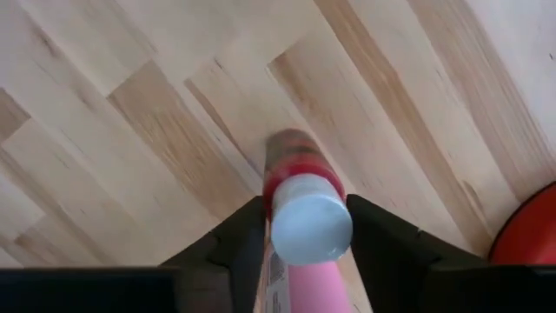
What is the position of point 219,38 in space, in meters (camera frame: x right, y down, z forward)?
(-0.039, -0.071, 0.167)

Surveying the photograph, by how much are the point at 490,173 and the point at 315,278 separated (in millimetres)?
146

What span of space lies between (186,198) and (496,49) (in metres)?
0.22

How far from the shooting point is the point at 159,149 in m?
0.18

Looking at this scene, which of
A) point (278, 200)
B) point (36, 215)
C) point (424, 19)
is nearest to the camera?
point (278, 200)

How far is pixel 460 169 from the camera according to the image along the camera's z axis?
0.638ft

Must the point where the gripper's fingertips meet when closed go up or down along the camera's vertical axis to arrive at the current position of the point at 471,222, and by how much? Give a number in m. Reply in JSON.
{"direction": "down", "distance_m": 0.029}

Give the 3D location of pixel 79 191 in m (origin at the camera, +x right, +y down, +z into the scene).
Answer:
(-0.138, 0.023, 0.187)

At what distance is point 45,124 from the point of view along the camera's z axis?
0.17m

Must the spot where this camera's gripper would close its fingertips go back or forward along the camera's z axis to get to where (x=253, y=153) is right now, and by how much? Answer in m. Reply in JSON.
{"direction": "forward", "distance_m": 0.076}

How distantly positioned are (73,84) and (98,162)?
0.05 metres

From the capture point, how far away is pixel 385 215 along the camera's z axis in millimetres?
84

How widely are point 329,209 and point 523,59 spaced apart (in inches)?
7.09

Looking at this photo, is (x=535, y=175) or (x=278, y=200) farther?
(x=535, y=175)

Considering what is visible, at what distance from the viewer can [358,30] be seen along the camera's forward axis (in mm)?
168

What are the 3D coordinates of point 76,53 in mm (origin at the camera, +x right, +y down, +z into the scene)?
(-123, -62, 165)

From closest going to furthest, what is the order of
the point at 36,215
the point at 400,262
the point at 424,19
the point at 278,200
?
the point at 400,262
the point at 278,200
the point at 424,19
the point at 36,215

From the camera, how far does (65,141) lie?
178mm

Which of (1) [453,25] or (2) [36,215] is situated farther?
(2) [36,215]

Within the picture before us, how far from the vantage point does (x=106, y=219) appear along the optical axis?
19.3 centimetres

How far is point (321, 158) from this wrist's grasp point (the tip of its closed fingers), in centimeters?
2.8

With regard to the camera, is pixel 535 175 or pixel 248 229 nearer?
pixel 248 229

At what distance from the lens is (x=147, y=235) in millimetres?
198

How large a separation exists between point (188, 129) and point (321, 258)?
125 mm

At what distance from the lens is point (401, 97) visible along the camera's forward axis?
0.18 metres

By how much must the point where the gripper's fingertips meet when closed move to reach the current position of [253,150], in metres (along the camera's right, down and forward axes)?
(-0.031, -0.023, 0.076)

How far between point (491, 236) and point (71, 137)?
0.989 feet
